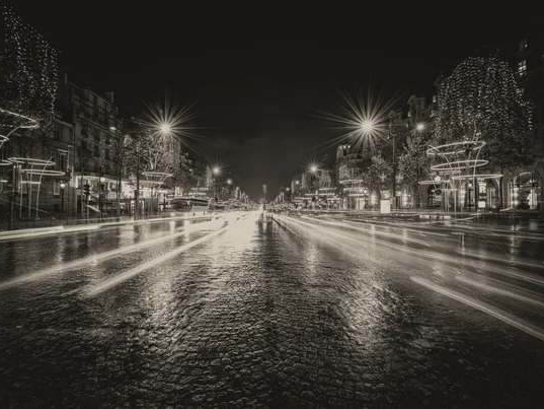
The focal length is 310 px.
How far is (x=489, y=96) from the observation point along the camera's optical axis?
27.4 m

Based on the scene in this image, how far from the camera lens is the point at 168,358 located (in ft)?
9.33

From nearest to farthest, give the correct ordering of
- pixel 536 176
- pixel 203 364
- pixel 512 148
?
1. pixel 203 364
2. pixel 512 148
3. pixel 536 176

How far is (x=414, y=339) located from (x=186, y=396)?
241 centimetres

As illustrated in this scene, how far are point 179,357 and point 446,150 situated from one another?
1585 inches

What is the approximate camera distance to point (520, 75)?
38463mm

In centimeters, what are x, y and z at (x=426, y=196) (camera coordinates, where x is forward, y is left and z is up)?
(5614, -2766, 145)

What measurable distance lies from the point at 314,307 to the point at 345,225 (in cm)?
1967

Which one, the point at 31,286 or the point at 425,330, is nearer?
the point at 425,330

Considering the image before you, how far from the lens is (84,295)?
4.94m

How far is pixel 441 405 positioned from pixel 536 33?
4966cm

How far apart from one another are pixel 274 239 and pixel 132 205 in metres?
45.6

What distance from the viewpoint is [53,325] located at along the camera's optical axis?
12.1 feet

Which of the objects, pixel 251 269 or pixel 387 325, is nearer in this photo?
pixel 387 325

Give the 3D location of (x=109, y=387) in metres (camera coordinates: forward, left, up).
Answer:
(2.37, 1.25, -1.40)

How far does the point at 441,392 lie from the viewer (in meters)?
2.35

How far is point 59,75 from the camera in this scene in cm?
4429

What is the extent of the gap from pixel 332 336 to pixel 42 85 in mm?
26019

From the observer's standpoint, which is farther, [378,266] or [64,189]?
[64,189]

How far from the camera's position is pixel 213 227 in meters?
20.7

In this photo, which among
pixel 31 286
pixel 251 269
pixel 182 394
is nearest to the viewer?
pixel 182 394

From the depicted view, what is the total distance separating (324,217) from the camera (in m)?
40.5

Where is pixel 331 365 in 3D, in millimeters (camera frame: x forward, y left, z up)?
(2736, -522, -1410)
